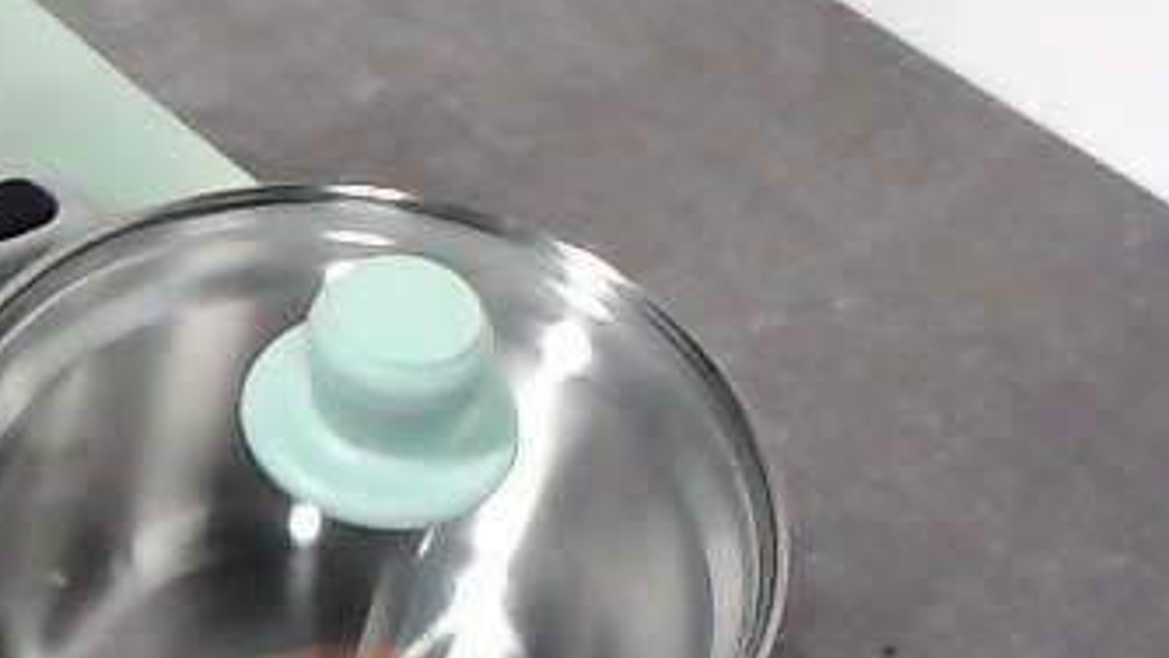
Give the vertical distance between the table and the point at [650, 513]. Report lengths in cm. About 12.4 centimeters
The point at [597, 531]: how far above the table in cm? About 11.3 centimeters
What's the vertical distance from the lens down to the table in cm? About 36.1 centimeters
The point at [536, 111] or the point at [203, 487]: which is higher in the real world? The point at [203, 487]
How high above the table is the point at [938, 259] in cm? About 0.0 centimeters
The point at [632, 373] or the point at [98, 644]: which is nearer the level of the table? The point at [98, 644]
